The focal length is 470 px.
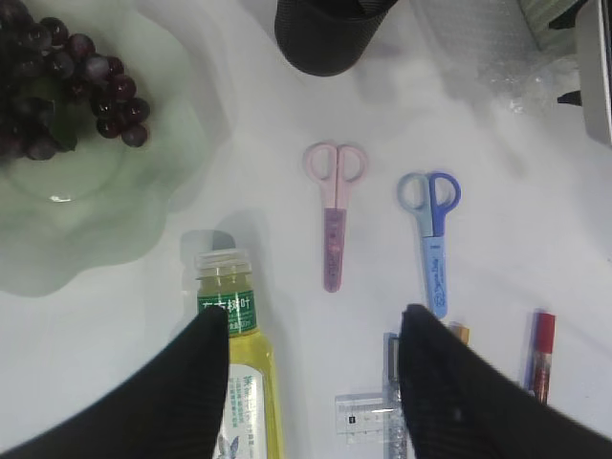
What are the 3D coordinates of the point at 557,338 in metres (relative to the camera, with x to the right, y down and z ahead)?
(0.217, 0.108, 0.412)

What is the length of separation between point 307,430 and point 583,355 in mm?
250

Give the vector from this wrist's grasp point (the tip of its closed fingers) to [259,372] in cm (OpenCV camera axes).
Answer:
(-3.4, 7.4, 19.5)

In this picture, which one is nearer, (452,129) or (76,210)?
(76,210)

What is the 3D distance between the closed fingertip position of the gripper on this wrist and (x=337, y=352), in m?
0.28

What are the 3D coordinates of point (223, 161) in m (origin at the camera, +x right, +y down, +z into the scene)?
(-0.068, -0.043, 0.381)

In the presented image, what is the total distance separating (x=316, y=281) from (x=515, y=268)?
6.94 inches

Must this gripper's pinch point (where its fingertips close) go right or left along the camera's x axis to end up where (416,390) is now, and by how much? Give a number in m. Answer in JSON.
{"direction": "right", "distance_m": 0.022}

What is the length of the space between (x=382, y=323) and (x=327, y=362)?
0.183 ft

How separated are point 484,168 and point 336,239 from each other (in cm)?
14.8

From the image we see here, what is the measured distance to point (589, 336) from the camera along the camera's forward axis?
0.42 meters

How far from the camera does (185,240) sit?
0.37 meters

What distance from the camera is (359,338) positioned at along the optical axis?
387 millimetres

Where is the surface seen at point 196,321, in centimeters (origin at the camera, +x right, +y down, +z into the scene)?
(-2.5, 2.5, 10.7)

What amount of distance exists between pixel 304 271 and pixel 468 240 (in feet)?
0.47

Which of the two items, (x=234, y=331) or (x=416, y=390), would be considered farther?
(x=234, y=331)

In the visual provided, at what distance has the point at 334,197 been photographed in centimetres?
39.1

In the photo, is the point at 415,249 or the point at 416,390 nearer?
the point at 416,390

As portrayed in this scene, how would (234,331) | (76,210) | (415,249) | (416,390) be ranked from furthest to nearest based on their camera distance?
(415,249) > (76,210) > (234,331) > (416,390)

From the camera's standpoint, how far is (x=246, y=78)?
1.277 feet

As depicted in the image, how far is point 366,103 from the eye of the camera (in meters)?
0.40

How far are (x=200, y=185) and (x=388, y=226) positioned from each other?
6.28 inches

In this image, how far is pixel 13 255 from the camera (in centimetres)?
32.5

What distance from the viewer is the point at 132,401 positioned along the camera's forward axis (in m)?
0.08

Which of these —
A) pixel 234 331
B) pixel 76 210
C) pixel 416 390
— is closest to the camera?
pixel 416 390

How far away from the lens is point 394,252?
0.40 meters

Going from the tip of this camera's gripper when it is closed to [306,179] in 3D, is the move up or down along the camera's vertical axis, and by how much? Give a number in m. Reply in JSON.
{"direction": "up", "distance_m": 0.061}
